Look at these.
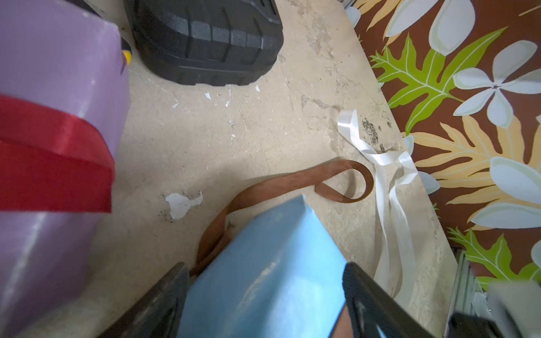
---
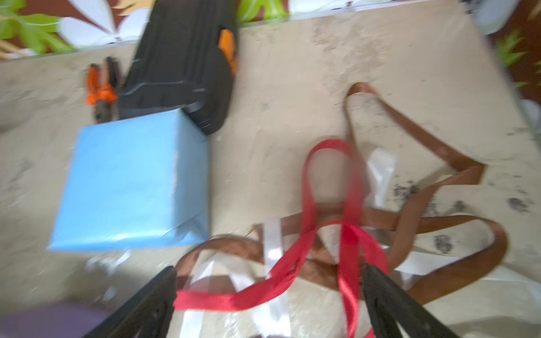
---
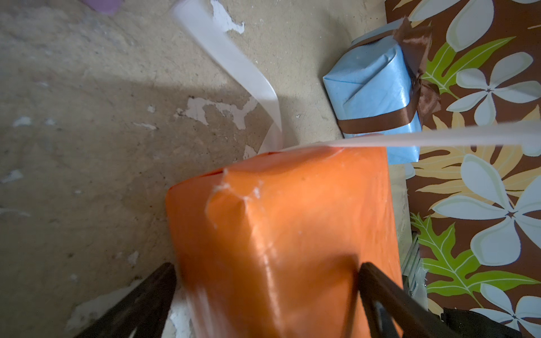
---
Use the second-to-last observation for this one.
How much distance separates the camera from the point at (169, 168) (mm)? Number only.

195

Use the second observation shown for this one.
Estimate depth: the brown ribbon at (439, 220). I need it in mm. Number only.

213

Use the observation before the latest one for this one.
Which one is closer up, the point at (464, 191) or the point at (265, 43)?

point at (464, 191)

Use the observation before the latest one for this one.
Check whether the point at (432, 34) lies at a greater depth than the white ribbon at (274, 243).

Yes.

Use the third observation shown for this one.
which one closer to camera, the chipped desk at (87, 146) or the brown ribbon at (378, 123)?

chipped desk

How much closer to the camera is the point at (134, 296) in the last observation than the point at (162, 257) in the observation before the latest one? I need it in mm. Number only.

173

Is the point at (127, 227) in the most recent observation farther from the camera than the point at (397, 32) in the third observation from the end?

No.

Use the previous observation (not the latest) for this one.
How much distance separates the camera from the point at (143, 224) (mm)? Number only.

179

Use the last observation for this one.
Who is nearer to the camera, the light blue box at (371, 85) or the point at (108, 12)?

point at (108, 12)

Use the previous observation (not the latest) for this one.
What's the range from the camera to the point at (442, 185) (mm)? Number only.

224

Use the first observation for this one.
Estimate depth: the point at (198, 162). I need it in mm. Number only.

180

